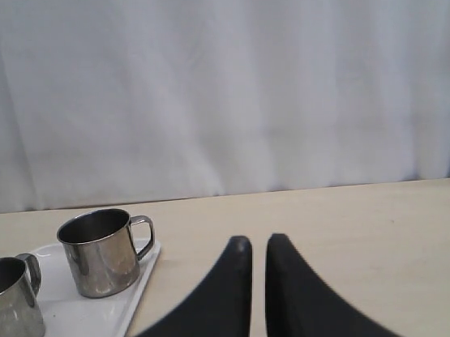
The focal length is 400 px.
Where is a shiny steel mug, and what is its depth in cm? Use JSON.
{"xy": [114, 262], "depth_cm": 46.9}
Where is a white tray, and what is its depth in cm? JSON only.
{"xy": [84, 326], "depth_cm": 43.6}
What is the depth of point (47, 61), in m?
0.631
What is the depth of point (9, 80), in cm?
64.6
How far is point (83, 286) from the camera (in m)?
0.472
